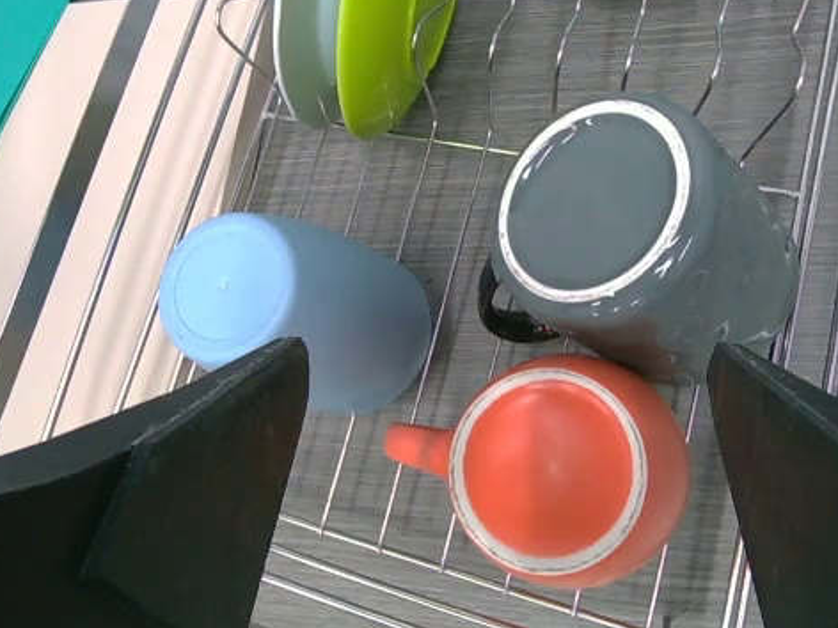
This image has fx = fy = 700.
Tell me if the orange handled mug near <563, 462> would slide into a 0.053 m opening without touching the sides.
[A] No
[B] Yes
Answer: [A]
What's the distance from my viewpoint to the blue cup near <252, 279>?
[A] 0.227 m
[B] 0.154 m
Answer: [A]
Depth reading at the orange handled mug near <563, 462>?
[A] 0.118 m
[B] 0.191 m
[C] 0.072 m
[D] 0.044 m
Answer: [B]
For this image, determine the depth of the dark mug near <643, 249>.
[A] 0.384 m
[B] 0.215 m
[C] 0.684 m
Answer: [B]
